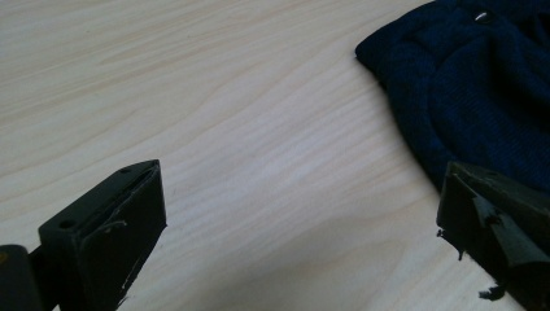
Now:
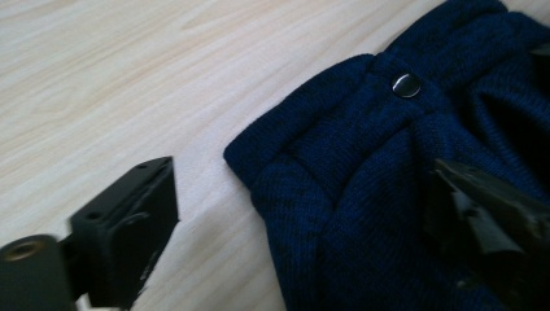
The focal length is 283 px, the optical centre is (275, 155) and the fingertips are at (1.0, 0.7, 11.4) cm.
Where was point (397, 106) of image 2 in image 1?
[476, 28]
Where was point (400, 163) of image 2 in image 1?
[480, 52]
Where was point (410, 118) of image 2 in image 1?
[485, 34]
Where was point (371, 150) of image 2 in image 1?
[462, 44]
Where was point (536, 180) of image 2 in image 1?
out of view
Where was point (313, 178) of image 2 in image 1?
[425, 49]
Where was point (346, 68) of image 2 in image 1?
[444, 0]
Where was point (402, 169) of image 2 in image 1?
[480, 58]
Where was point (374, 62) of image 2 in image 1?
[462, 1]
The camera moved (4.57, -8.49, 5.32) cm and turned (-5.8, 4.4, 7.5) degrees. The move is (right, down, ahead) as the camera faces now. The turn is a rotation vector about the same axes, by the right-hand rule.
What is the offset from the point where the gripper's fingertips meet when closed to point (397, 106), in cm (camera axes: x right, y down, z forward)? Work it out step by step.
In image 1: (476, 28)
Lens distortion: small
Without the rotation = (476, 28) rotated by (5.8, -4.4, -7.5) degrees = (435, -25)
Disparity in y = -25 - 106 = -131 px
Pixels from centre = -25 - 155 = -180 px
Depth = (focal length × move down - pixels from centre × move ahead) / disparity = (283 × (-8.49) - (-180) × 5.32) / (-131) = (-2402.67 - (-957.6)) / (-131) = -1445.07 / (-131) = 11.0 cm
Right of the camera = (x - centre x) × depth / focal length = (397 - 275) × 11.0 / 283 = 4.7 cm
Down from the camera = (y - centre y) × depth / focal length = (106 - 155) × 11.0 / 283 = -1.9 cm
From the fingertips = (right, down, depth) - fingertips = (4.7, -1.9, 11.0) - (1.0, 0.7, 11.4) = (3.7, -2.6, -0.4) cm
Would the fingertips close on that exact spot? no
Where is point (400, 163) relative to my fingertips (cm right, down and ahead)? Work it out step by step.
In image 1: (480, 52)
Lens distortion: small
Without the rotation = (480, 52) rotated by (5.8, -4.4, -7.5) degrees = (440, -1)
Disparity in y = -1 - 163 = -164 px
Pixels from centre = -1 - 155 = -156 px
Depth = (focal length × move down - pixels from centre × move ahead) / disparity = (283 × (-8.49) - (-156) × 5.32) / (-164) = (-2402.67 - (-829.92)) / (-164) = -1572.75 / (-164) = 9.6 cm
Right of the camera = (x - centre x) × depth / focal length = (400 - 275) × 9.6 / 283 = 4.2 cm
Down from the camera = (y - centre y) × depth / focal length = (163 - 155) × 9.6 / 283 = 0.3 cm
From the fingertips = (right, down, depth) - fingertips = (4.2, 0.3, 9.6) - (1.0, 0.7, 11.4) = (3.2, -0.4, -1.8) cm
Would the fingertips close on that exact spot? maybe
